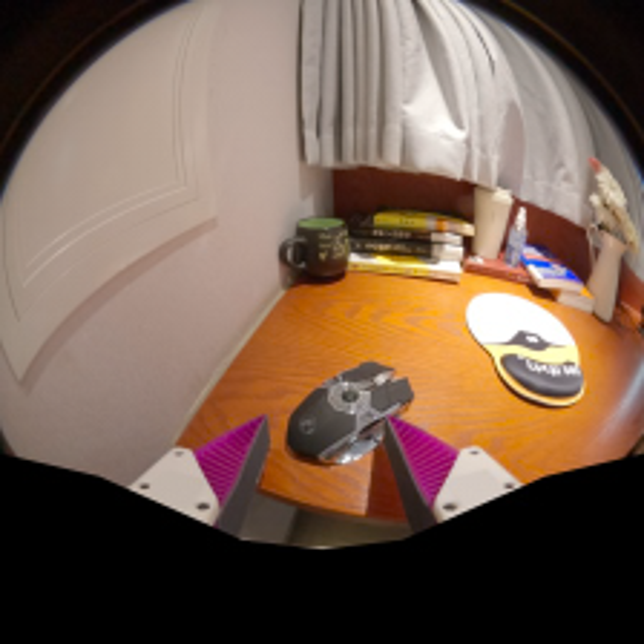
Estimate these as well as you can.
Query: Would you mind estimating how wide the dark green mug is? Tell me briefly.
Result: The dark green mug has a width of 0.107 m.
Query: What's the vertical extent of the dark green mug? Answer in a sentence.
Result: In this pose, the height of the dark green mug is 0.099 m.
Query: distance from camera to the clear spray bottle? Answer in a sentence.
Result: The camera is separated from the clear spray bottle by 0.388 m.
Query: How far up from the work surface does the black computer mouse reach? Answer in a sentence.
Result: As it sits, the black computer mouse is 0.034 m tall.
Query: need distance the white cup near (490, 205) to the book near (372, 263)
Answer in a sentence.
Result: A straight line from the white cup near (490, 205) to the book near (372, 263) would be 0.285 m long.
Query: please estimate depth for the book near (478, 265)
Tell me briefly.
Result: The book near (478, 265) sits 0.432 m from the camera.
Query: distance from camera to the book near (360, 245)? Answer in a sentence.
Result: The camera sees the book near (360, 245) at a depth of 0.464 m.
